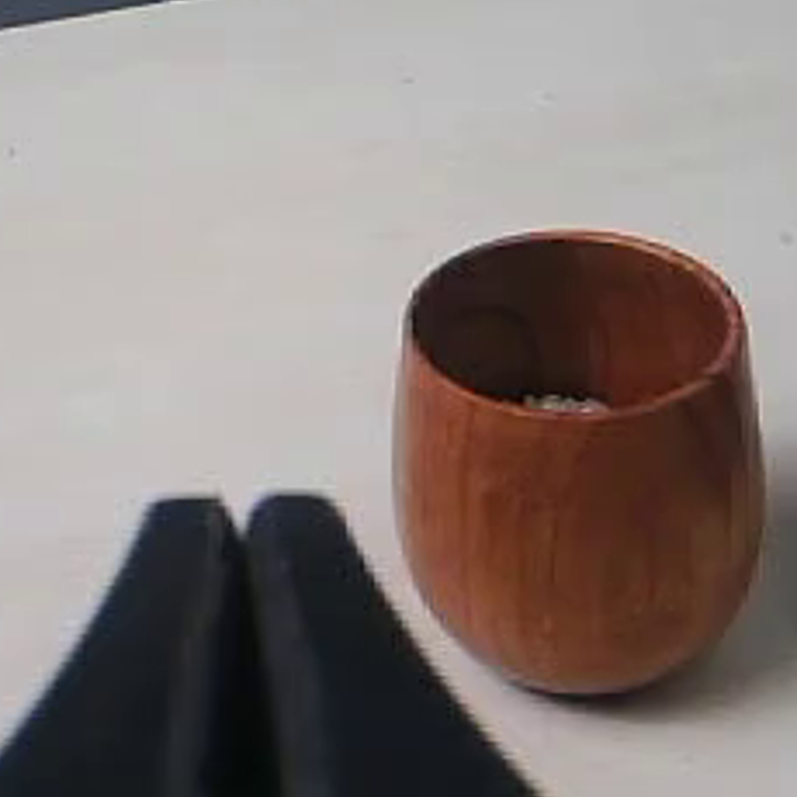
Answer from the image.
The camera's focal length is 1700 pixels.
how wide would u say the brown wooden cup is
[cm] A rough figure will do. 7
